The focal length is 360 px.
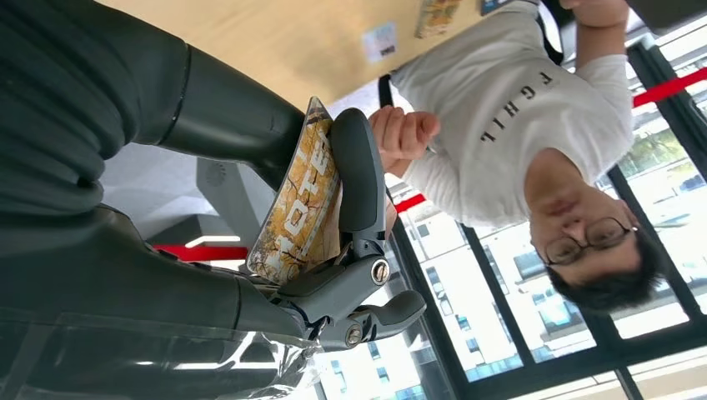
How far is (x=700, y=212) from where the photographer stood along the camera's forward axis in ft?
7.929

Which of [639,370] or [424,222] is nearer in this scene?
[639,370]

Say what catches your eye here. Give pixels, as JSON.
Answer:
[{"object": "brown-gold patterned room key card", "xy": [300, 204]}]

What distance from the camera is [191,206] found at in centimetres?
291.1

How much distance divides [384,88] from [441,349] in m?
2.819

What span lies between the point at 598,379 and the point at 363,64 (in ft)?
10.465

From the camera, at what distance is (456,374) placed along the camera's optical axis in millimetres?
3208

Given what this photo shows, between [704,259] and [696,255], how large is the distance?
47 millimetres

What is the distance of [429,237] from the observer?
3.715 metres

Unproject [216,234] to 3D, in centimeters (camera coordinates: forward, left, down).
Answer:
(323.3, 122.7, 26.9)

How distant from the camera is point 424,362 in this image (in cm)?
353.6

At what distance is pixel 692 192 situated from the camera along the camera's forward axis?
2.445m

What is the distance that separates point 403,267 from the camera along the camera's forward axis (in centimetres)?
358.0

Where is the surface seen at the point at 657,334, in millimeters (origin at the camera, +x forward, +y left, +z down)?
(2511, -2155, 918)

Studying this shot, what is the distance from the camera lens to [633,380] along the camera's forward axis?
2531 millimetres

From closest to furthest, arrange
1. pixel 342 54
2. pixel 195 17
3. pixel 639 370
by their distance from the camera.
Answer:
pixel 195 17
pixel 342 54
pixel 639 370

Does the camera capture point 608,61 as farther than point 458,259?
No

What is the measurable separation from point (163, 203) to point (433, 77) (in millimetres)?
2458
